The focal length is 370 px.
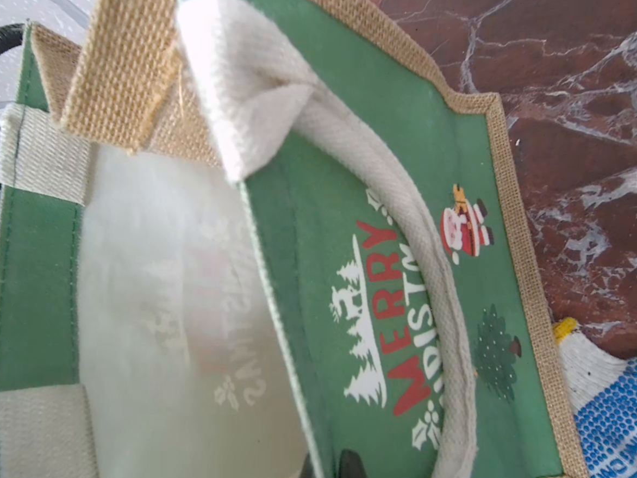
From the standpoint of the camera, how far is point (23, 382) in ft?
0.494

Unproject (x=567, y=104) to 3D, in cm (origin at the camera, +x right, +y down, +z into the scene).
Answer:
(20.3, -10.2, 29.8)

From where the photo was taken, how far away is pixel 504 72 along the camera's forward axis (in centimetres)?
33.0

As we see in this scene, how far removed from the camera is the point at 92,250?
183 mm

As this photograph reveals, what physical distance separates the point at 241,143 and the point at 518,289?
9.63 inches

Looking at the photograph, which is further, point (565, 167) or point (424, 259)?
point (565, 167)

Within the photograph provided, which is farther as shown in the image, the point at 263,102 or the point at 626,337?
the point at 626,337

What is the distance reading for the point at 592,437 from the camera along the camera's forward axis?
0.734 feet

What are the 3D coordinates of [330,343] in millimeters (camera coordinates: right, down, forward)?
(3, 27, 101)

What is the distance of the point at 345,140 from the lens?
4.59 inches

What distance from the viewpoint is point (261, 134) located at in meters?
0.081

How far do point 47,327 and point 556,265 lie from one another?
0.314m

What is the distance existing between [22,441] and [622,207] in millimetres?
366

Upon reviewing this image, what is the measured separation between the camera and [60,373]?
0.162 m

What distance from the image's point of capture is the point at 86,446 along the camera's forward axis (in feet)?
0.507

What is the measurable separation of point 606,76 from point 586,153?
64mm

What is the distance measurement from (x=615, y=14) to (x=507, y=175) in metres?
0.170

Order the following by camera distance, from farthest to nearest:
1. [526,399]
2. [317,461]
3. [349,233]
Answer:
[526,399] → [349,233] → [317,461]

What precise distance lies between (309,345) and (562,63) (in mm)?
343

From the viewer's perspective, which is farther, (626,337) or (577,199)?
(577,199)

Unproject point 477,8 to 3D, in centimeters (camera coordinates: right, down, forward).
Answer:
(15.4, -20.7, 36.0)

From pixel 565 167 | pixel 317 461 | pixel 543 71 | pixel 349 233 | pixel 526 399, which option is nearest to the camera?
pixel 317 461

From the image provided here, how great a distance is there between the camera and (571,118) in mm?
293
